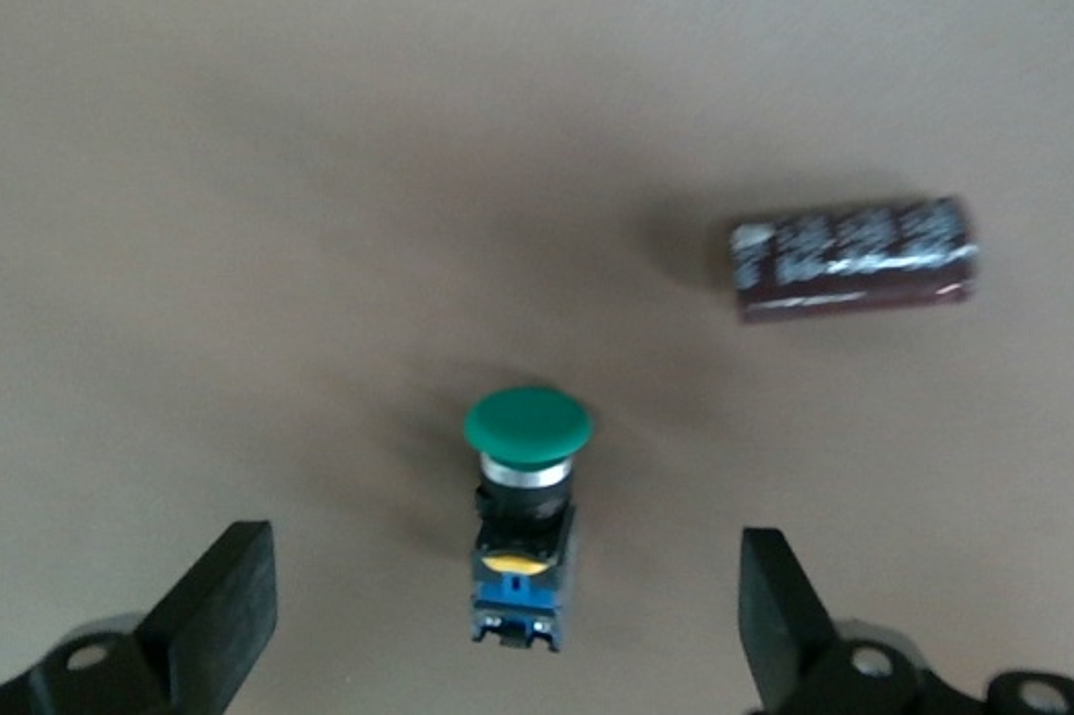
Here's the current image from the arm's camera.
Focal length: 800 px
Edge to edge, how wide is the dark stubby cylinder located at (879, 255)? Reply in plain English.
The width of the dark stubby cylinder located at (879, 255) is 0.027 metres.
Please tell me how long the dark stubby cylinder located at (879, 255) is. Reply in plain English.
At full length, the dark stubby cylinder located at (879, 255) measures close to 0.062 metres.
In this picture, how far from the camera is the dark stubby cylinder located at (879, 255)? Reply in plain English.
The estimated depth of the dark stubby cylinder located at (879, 255) from the camera is 0.207 metres.
